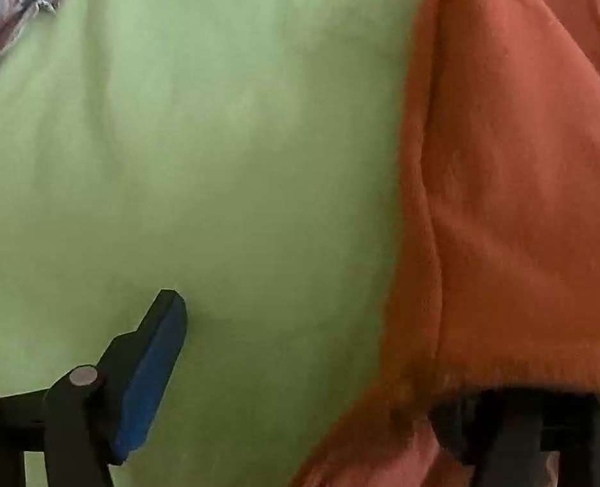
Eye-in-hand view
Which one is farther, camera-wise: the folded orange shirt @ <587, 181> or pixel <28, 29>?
Pixel <28, 29>
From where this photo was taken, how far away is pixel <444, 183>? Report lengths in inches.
5 in
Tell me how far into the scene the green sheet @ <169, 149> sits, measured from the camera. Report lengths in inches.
6 in
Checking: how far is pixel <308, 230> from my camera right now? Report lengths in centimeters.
13 cm
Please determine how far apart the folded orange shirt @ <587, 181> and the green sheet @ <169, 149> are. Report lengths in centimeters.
16 cm
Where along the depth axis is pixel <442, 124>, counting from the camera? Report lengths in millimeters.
125 mm
